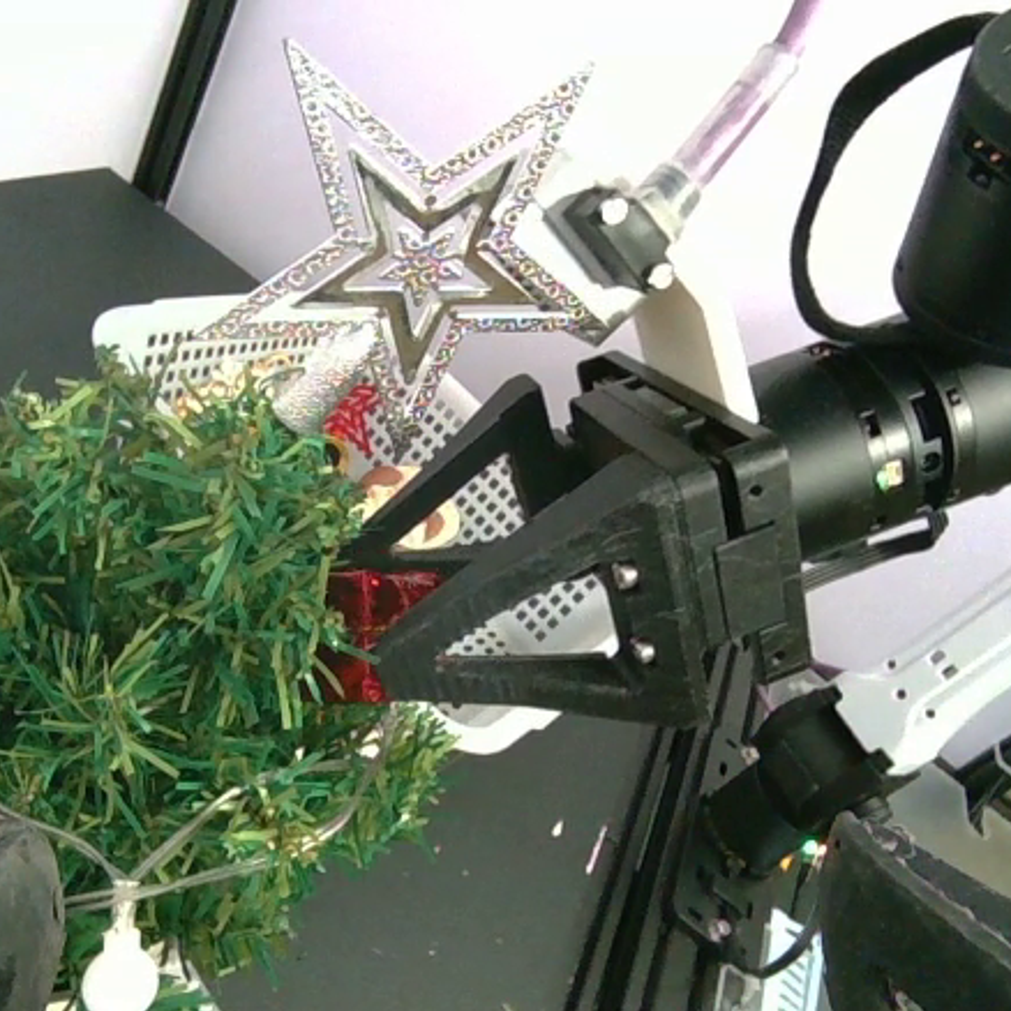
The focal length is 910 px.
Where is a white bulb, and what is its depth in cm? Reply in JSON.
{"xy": [121, 982], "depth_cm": 18.7}
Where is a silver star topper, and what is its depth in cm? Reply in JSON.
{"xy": [423, 252], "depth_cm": 18.1}
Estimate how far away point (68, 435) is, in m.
0.200
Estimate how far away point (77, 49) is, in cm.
74.7
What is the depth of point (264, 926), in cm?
23.9
